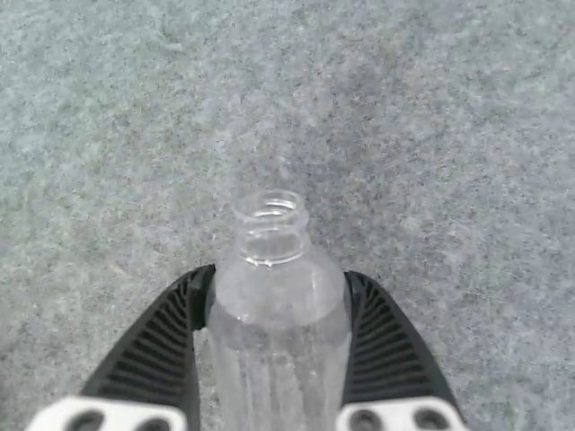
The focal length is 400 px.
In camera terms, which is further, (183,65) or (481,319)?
(183,65)

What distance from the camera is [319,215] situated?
20.5cm

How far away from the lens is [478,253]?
19.1 centimetres

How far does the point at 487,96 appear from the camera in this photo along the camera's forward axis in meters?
0.211

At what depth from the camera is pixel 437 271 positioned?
0.191m

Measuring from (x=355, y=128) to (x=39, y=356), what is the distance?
0.659ft

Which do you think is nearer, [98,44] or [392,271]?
[392,271]

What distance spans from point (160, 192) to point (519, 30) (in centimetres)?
21.3

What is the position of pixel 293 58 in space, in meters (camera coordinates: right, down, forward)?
(-0.002, -0.090, 0.233)

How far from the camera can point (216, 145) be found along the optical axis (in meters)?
0.224

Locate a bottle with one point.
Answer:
(269, 225)

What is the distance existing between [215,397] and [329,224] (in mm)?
95

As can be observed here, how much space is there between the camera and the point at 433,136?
20.9 cm

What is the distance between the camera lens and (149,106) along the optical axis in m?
0.237

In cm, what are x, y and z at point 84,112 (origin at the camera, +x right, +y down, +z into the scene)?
(-12.6, -6.2, 24.2)

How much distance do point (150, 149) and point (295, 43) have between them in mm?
103

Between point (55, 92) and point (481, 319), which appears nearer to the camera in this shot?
point (481, 319)

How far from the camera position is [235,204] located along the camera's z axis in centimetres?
21.2
